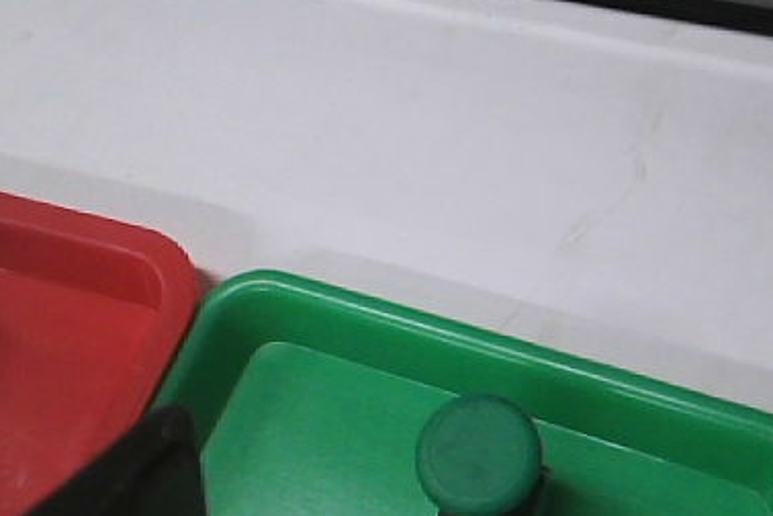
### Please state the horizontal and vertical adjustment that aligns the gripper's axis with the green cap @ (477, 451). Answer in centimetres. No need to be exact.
Go 1 centimetre left and 11 centimetres down.

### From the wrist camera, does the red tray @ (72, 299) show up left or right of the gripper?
I'd say left.

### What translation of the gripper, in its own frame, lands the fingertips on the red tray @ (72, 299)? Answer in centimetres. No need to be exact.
It's 18 centimetres left, 13 centimetres down and 29 centimetres forward in the gripper's frame.

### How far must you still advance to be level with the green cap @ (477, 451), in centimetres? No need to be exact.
Close to 16 centimetres.

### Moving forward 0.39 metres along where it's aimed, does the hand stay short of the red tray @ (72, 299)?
No.

